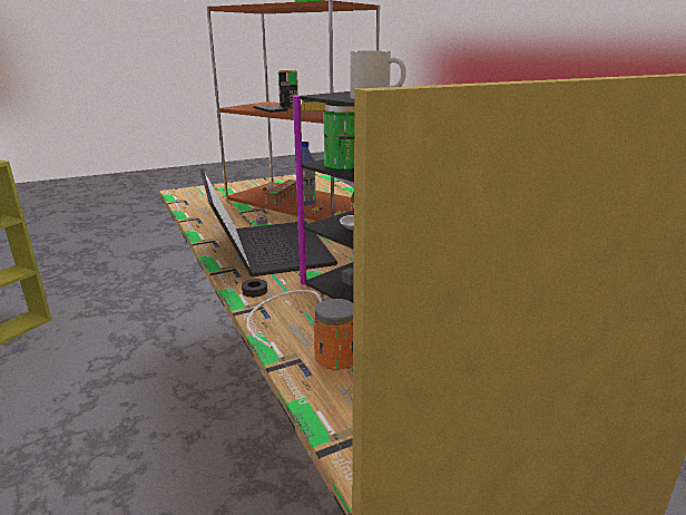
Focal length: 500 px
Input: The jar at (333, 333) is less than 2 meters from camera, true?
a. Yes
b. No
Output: a. Yes
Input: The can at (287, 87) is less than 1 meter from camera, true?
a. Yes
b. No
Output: b. No
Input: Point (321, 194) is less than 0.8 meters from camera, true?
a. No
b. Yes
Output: a. No
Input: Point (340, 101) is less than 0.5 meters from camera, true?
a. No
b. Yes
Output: a. No
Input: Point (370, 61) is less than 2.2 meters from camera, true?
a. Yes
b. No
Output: a. Yes
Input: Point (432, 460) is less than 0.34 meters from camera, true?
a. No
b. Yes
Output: a. No
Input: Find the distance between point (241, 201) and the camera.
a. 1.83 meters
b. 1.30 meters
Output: a. 1.83 meters
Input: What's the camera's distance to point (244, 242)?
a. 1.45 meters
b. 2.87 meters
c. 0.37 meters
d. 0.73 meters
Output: a. 1.45 meters
